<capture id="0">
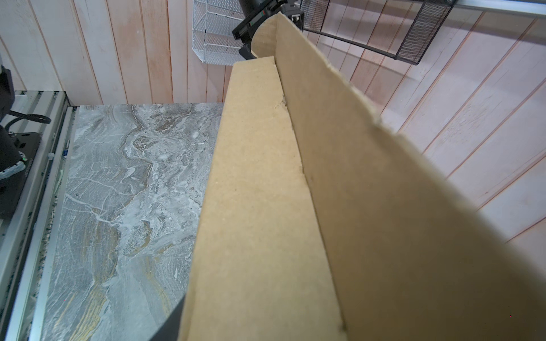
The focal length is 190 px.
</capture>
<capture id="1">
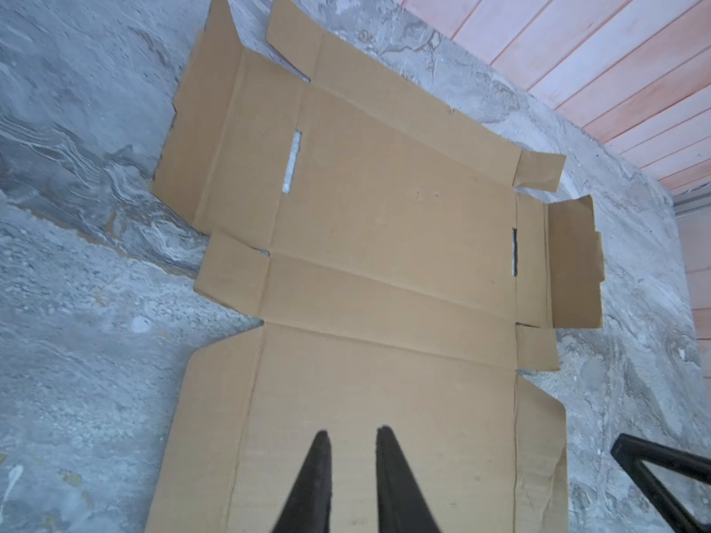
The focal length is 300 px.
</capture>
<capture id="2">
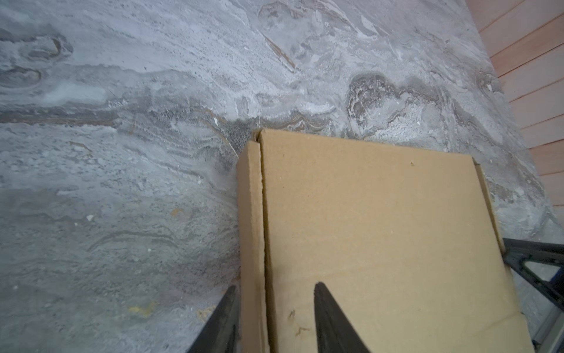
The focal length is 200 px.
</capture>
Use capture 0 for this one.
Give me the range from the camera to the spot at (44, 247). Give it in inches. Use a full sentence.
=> From the lens, the spot at (44, 247) is about 9.9 in away.
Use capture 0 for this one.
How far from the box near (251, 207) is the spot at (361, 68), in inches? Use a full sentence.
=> The 3D distance between the spot at (361, 68) and the box near (251, 207) comes to 26.1 in.
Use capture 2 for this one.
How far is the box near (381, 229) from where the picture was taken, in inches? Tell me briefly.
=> The depth of the box near (381, 229) is 6.4 in.
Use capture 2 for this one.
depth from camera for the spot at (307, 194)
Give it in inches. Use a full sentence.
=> The spot at (307, 194) has a depth from the camera of 5.6 in.
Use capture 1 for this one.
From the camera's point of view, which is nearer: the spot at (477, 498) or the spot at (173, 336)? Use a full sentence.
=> The nearer to the camera, of the spot at (477, 498) and the spot at (173, 336), is the spot at (173, 336).
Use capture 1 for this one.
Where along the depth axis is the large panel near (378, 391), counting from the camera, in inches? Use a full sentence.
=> Measured from the camera, the large panel near (378, 391) is 9.8 in away.
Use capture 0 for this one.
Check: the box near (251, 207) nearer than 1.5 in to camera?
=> no
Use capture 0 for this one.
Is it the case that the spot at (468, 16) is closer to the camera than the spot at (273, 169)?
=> no
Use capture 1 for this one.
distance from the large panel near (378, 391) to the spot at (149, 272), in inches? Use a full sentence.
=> The large panel near (378, 391) and the spot at (149, 272) sit about 7.5 in from each other.
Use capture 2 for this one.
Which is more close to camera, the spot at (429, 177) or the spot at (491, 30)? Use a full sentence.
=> Of the spot at (429, 177) and the spot at (491, 30), the camera is closer to the spot at (429, 177).
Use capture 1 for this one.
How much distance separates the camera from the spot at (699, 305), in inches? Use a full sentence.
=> The camera is separated from the spot at (699, 305) by 23.4 in.
